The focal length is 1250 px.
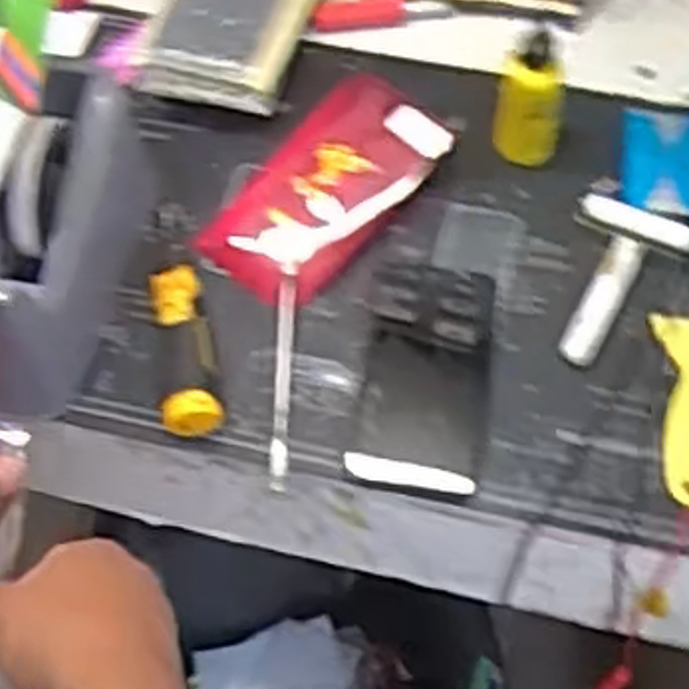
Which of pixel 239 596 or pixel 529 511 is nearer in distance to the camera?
pixel 529 511

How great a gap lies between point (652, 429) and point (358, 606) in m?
0.62

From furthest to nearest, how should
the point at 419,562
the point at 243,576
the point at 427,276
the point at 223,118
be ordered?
the point at 243,576
the point at 427,276
the point at 223,118
the point at 419,562

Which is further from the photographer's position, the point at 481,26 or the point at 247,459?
the point at 481,26

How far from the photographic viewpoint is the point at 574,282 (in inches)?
30.23

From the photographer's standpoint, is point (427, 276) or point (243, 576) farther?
point (243, 576)

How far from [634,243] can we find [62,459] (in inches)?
14.94

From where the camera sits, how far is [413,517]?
0.72 metres

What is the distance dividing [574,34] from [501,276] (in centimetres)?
22.2

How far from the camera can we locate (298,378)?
0.74 meters

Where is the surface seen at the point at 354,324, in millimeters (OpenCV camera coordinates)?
(6, -12, 778)

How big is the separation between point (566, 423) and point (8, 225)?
336mm

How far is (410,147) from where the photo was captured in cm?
79.9

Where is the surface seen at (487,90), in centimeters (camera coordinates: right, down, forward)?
(10.0, -17.7, 87.7)

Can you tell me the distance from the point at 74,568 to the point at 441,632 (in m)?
0.79

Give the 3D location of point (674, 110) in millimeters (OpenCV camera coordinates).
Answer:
(224, -159, 851)

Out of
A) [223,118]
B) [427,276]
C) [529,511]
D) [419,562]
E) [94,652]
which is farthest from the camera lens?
[427,276]

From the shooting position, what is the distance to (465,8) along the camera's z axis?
2.918 feet

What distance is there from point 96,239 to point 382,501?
245 millimetres

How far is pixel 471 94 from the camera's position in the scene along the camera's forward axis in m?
0.88

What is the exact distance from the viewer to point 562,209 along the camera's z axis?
0.80m

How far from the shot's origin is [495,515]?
697mm

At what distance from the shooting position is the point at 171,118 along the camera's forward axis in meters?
0.85
